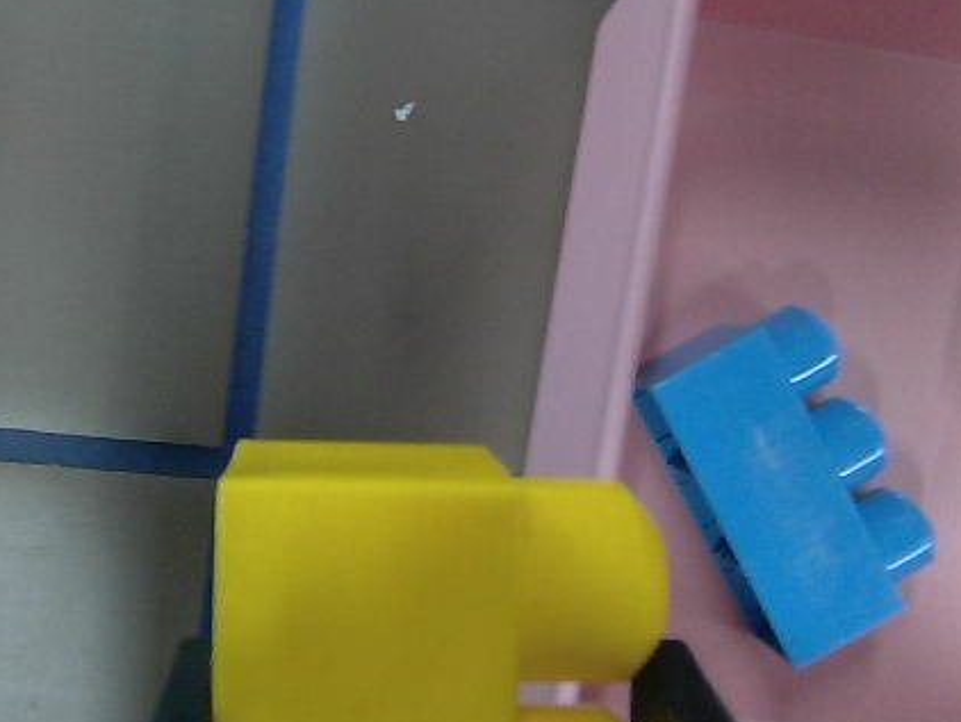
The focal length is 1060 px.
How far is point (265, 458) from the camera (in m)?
0.14
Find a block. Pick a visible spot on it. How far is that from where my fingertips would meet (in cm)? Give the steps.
Where the fingertips would meet: pixel (443, 683), depth ≈ 16.0 cm
Block: pixel (814, 550), depth ≈ 30.9 cm
Forward = object depth − fingertip depth = 30.9 − 16.0 = 14.9 cm
Right of the fingertips ≈ 12.0 cm
Down from the fingertips ≈ 1.4 cm
Distance = √(forward² + right² + down²) = √(14.9² + 12.0² + 1.4²) = 19.2 cm
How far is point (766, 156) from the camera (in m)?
0.34
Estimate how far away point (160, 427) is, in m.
0.33
